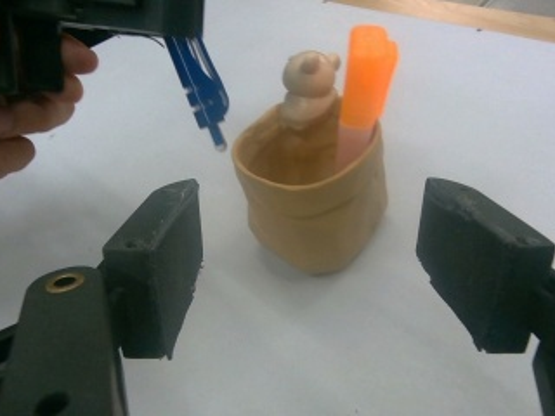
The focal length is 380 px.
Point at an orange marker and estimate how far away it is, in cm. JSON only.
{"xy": [372, 49], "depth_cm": 14.6}
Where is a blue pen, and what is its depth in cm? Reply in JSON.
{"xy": [202, 82], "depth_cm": 15.1}
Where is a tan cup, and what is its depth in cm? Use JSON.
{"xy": [316, 207], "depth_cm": 17.3}
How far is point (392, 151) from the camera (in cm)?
28.4
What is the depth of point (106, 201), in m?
0.288
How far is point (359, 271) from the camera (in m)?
0.220
